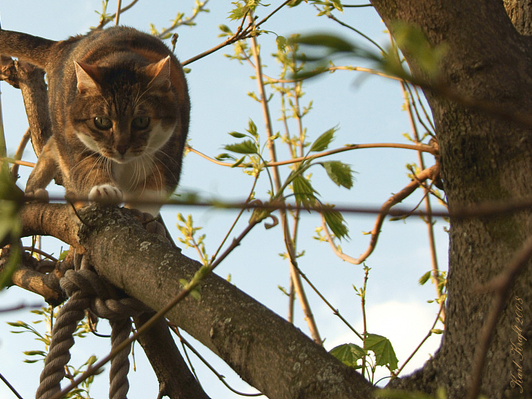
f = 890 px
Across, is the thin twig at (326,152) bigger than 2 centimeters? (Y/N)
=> N
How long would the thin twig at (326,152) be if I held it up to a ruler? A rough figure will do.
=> 29 centimeters
